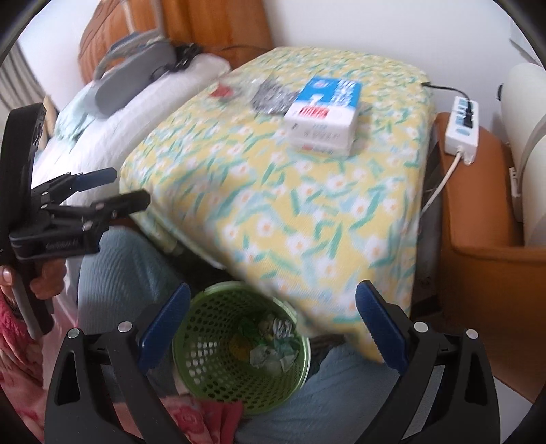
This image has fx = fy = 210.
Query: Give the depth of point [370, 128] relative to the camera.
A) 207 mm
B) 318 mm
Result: A)
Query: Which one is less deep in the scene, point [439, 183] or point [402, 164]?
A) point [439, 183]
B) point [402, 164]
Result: B)
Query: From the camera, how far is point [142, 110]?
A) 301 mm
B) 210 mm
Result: A)
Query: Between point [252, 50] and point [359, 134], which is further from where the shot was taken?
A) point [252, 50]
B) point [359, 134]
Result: A)
